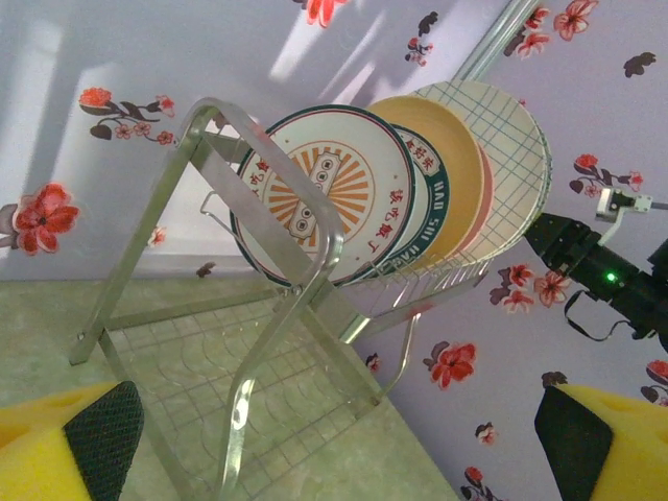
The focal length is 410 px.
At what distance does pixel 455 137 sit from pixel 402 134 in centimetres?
5.9

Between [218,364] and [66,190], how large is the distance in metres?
0.33

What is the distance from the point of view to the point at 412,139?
0.45 meters

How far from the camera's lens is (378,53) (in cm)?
65.7

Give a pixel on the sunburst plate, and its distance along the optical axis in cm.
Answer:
[360, 167], 38.9 cm

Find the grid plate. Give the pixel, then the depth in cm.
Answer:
[517, 157], 50.5 cm

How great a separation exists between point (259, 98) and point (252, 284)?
15.93 inches

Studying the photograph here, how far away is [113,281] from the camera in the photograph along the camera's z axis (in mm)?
456

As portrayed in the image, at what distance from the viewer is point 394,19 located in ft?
2.05

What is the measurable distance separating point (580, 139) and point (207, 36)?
1.989 ft

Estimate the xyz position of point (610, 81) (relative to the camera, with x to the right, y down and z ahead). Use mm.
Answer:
(450, -274, 661)

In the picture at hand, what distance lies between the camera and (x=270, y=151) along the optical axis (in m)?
0.32

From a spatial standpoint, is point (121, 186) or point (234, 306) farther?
point (234, 306)

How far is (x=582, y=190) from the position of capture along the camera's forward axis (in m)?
0.68

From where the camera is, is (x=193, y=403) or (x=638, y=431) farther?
(x=193, y=403)

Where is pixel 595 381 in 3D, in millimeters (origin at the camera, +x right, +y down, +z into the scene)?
(425, 214, 661)

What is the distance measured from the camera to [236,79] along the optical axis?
553 mm

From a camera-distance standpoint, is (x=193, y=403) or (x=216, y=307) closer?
(x=193, y=403)

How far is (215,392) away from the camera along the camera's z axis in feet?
2.01
